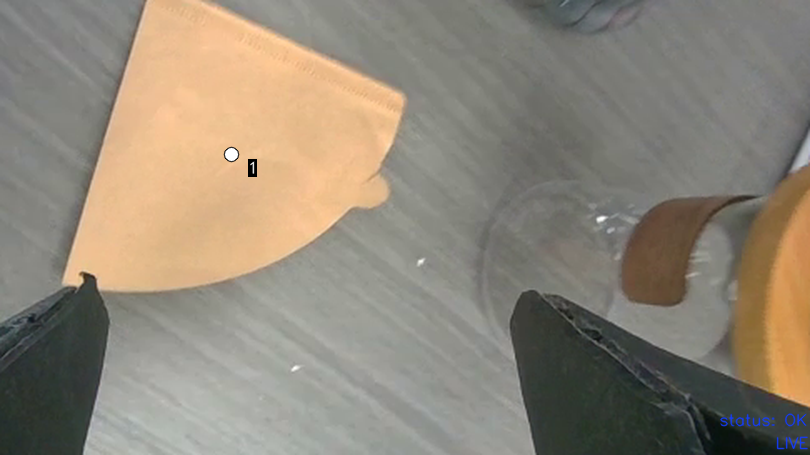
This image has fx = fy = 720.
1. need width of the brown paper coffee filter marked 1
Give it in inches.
4
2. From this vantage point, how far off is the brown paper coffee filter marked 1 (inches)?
11
